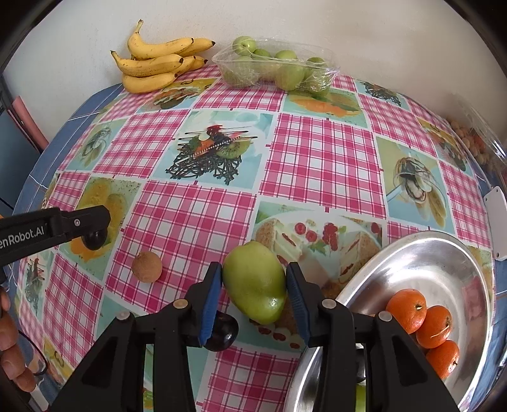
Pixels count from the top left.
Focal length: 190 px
Does the green apple stretch wider than 2 centimeters? Write 1 for yes and 0 for no.
=> 1
What distance separates the table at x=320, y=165 from the camera? Tell me briefly.
=> Depth: 17.9 centimeters.
What distance separates the small brown round fruit at x=146, y=266 from the dark plum at x=222, y=333? Answer in a sentence.
=> That's roughly 7.3 centimeters.
Range to the small brown round fruit? Answer in a sentence.
=> I'd estimate 12.7 centimeters.
Estimate the distance that separates the table and the green apple at x=257, y=288. Tell me briefly.
=> Close to 13.4 centimeters.
